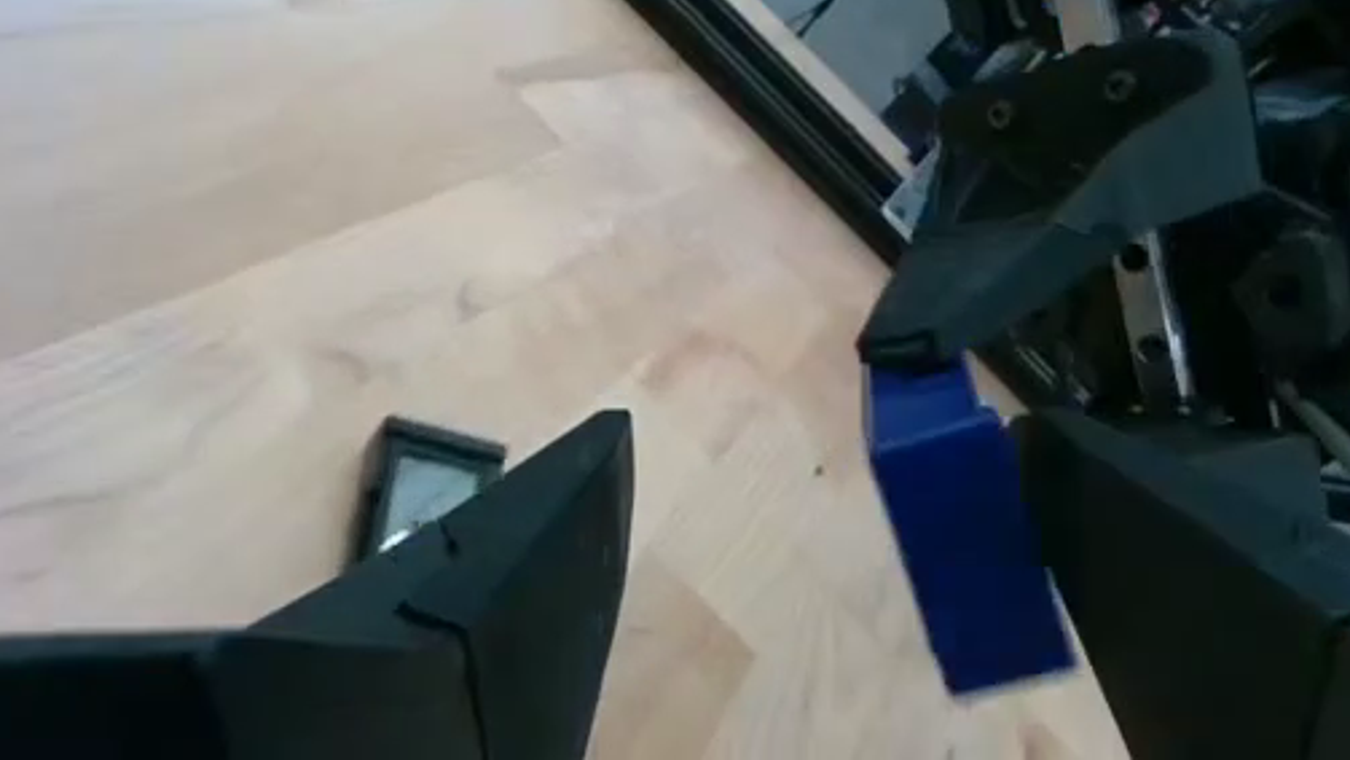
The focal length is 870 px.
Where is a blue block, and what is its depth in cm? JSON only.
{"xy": [946, 463], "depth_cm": 9.8}
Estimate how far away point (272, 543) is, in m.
0.206
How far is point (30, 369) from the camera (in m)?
0.197
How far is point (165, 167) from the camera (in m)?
0.252
